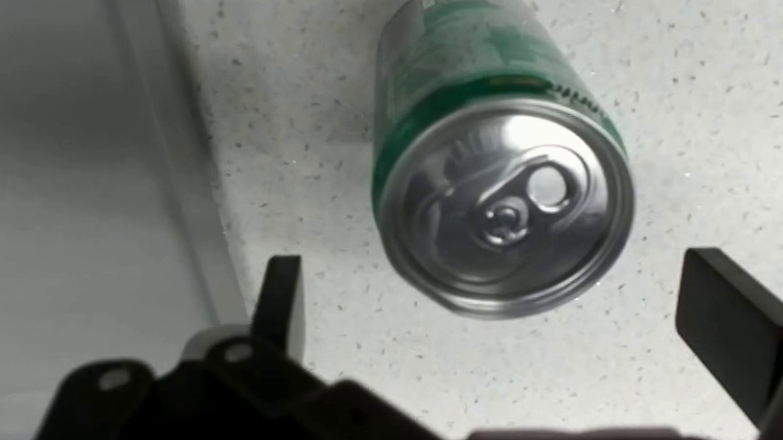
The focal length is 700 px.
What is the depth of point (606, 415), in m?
0.323
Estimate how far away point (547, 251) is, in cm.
15.2
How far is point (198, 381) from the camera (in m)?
0.112
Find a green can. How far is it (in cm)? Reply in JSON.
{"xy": [500, 183], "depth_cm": 14.5}
